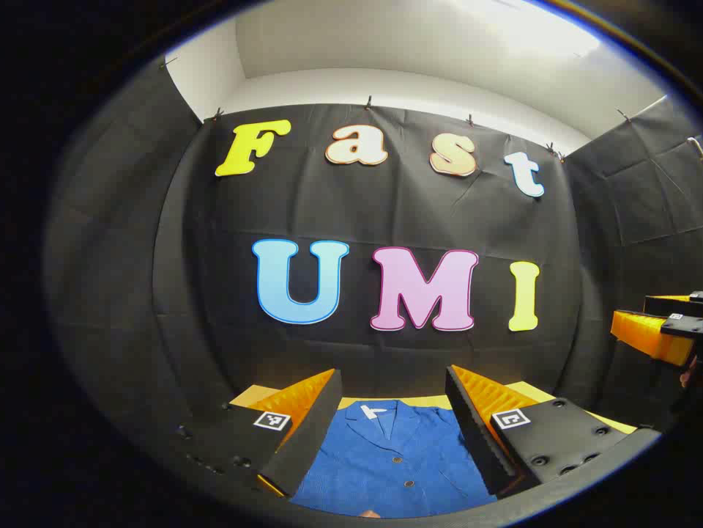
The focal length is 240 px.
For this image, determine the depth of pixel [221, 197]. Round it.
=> 0.85 m
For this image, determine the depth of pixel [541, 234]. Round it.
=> 0.71 m
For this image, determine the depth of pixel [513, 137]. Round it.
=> 0.76 m
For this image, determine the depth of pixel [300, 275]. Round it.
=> 0.80 m
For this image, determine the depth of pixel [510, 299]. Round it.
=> 0.70 m
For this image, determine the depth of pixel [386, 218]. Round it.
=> 0.78 m
